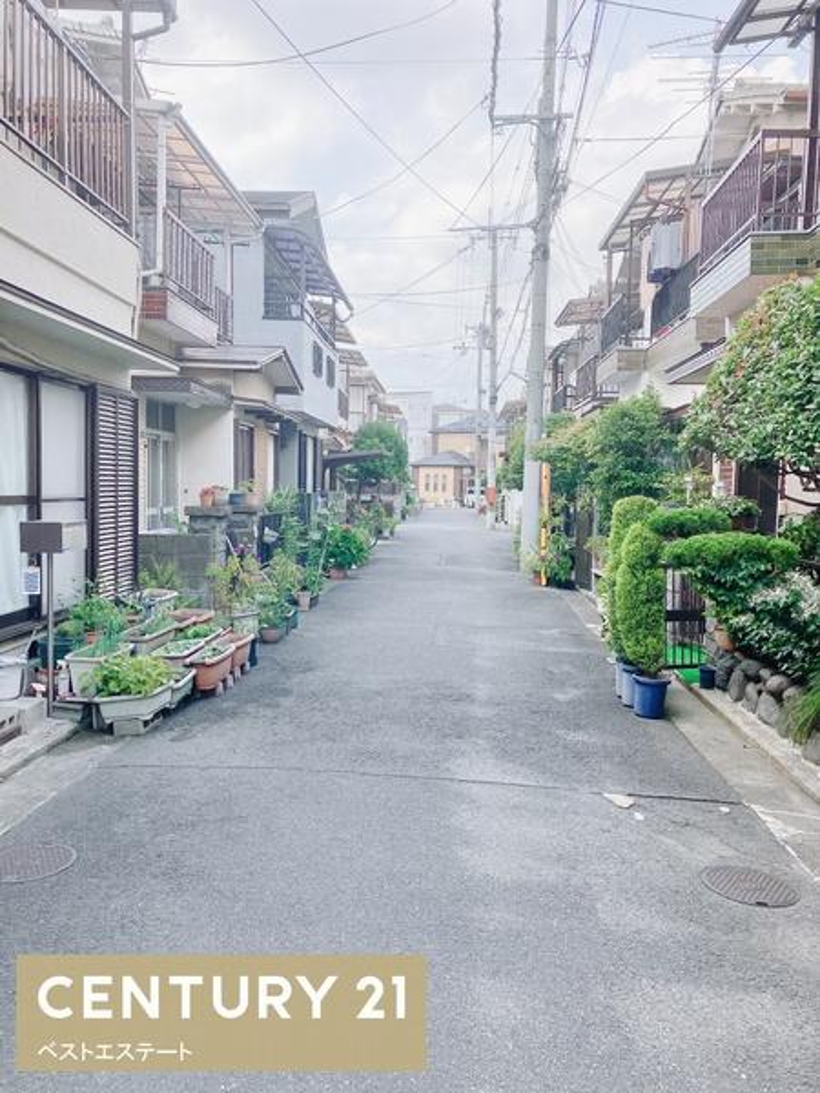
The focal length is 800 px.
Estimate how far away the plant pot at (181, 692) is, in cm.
700.8
